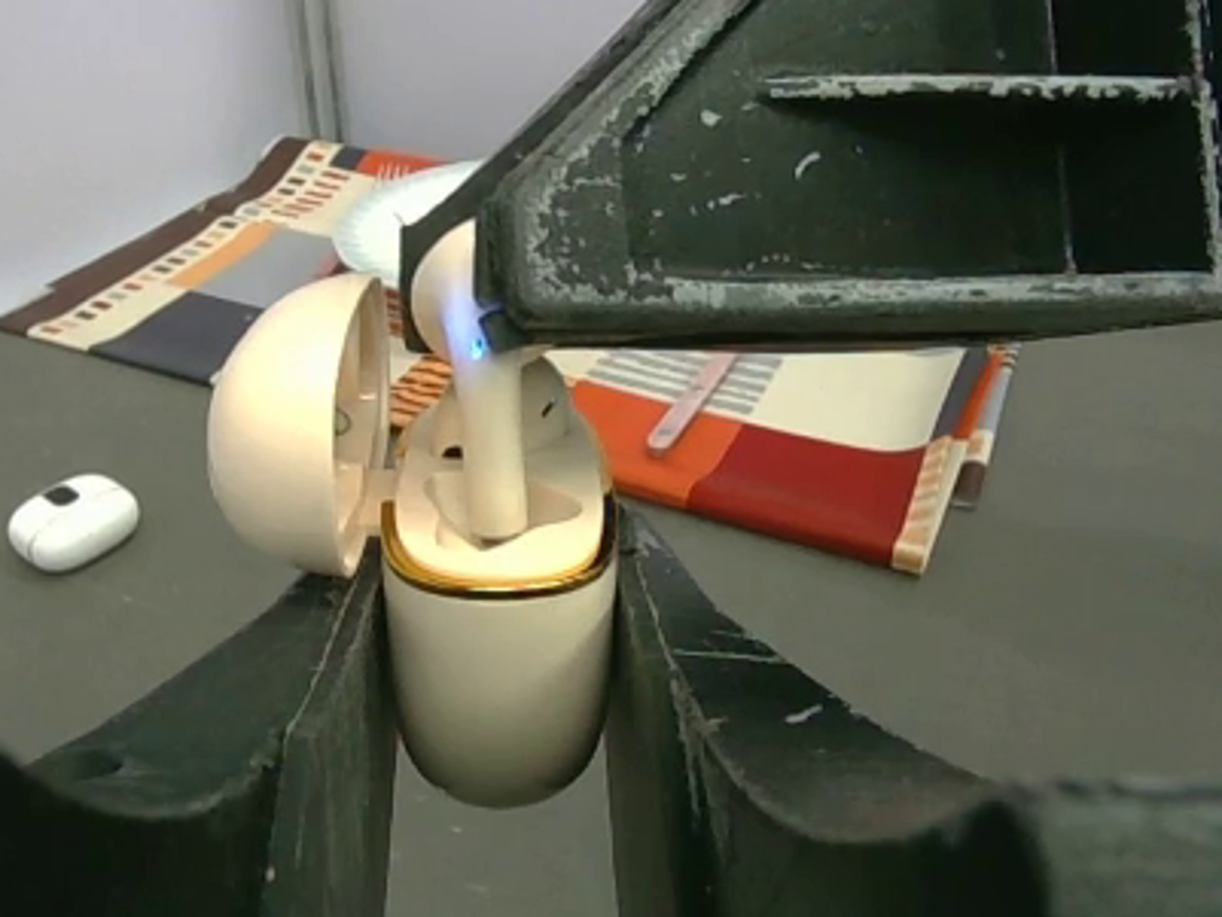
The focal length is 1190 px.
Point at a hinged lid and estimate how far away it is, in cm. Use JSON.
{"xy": [300, 415], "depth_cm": 10.4}
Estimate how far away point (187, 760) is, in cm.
7.5
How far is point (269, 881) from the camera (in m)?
0.066
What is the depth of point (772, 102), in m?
0.119
